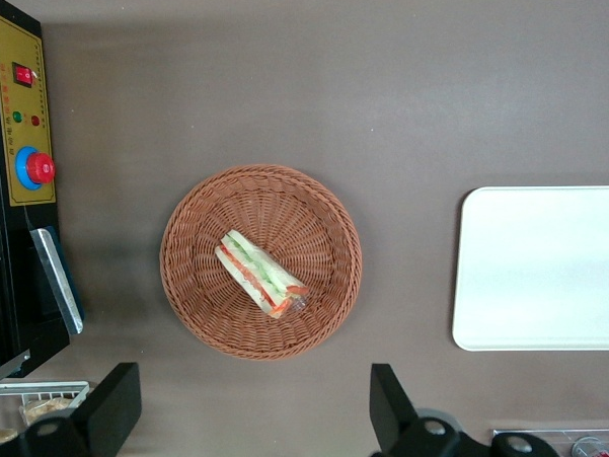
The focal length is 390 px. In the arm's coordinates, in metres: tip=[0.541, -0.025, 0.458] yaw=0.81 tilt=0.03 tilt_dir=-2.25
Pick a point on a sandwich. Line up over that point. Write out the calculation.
Sandwich: pixel (259, 273)
Where the gripper would land: (287, 229)
Error right in the image ≈ -0.035 m
Error up in the image ≈ -0.049 m
Image right, in the arm's axes = (cos(yaw), sin(yaw)) = (cos(0.81), sin(0.81)) = (0.689, 0.724)
Image up, in the arm's axes = (-sin(yaw), cos(yaw)) = (-0.724, 0.689)
Move = error right × image right + error up × image up = -0.035 × (0.689, 0.724) + (-0.049) × (-0.724, 0.689) = (0.011, -0.059) m
Target = tip + move = (0.541, -0.025) + (0.011, -0.059) = (0.552, -0.084) m
Length of the move = √(0.011² + (-0.059)²) = 0.060 m
Lined up before the move (within 0.02 m)? 0.060 ≥ 0.02, so no
